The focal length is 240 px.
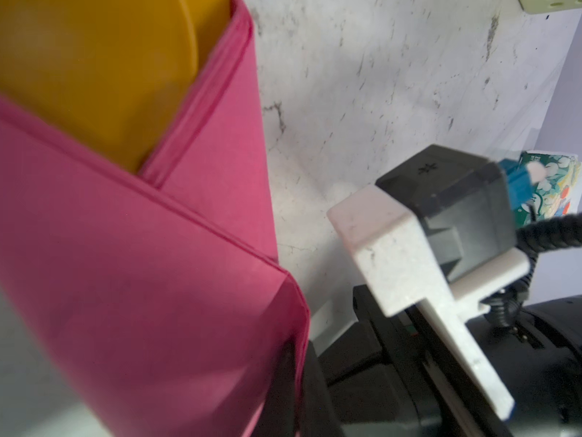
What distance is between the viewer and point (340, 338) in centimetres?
12.5

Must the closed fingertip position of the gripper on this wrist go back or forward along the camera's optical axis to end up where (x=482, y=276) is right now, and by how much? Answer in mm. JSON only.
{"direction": "back", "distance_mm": 22}

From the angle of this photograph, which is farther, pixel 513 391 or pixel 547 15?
pixel 547 15

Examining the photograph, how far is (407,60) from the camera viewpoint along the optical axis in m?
0.13

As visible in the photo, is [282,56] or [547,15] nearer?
[282,56]

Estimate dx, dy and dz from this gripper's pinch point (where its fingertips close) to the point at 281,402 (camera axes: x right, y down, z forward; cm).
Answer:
(-0.5, -0.4, -2.9)

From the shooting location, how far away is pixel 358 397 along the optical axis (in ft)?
0.34

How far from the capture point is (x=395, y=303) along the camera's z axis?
7.2 cm

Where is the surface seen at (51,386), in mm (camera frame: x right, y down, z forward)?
(-69, 45, 73)

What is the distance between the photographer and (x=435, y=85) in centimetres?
15.0

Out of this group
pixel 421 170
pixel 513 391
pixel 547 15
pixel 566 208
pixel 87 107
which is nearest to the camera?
pixel 87 107

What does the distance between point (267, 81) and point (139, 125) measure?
0.146 ft

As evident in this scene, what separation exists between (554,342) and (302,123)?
15.7cm

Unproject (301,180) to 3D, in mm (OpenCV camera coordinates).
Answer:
(5, -16, 106)

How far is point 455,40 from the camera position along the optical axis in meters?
0.15

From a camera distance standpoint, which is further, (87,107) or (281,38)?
(281,38)

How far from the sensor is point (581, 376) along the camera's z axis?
4.08 inches

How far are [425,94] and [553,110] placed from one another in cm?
48.5

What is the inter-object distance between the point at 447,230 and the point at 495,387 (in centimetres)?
6.4

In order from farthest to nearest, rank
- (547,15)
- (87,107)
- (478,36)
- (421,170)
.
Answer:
(547,15), (478,36), (421,170), (87,107)

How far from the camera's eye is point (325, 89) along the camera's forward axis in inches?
3.91

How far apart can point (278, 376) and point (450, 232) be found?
6.4cm

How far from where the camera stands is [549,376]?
10.4 centimetres

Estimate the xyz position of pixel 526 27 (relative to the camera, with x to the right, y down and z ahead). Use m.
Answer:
(0.221, -0.167, 0.220)

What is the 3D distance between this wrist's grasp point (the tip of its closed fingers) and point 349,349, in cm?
3.7

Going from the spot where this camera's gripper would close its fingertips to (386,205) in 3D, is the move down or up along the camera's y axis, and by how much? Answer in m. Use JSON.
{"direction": "up", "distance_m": 0.053}

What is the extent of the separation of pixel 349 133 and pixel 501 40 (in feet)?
0.63
